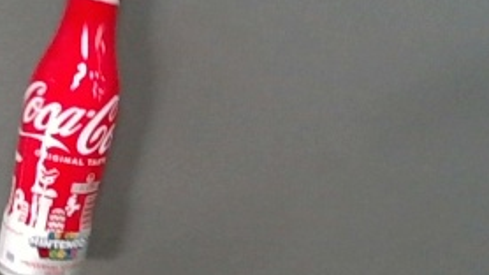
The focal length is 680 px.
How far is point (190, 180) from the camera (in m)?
0.419
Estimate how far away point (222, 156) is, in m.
0.415
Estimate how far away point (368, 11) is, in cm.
39.1
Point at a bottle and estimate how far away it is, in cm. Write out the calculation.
Location: (71, 96)
Edges: (22, 112), (112, 128)
Span in the image = √((112 - 22)² + (128 - 112)²) = 91 px
Physical span ≈ 5.0 cm
Depth = focal length · physical span / span in the image = 680 · 5.0 / 91 = 37.4 cm
